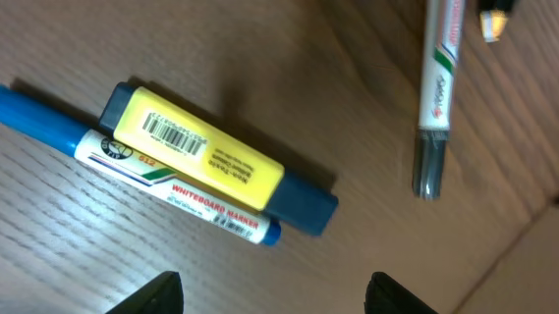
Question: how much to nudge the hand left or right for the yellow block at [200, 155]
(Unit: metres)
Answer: 0.031 m to the left

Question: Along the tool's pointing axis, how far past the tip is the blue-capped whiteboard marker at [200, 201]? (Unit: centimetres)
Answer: around 5.8 cm

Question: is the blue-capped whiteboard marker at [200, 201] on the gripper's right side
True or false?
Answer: false

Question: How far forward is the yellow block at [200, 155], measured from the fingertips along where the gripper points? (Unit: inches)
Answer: around 2.5 in

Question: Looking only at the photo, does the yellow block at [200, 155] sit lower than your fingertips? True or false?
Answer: false

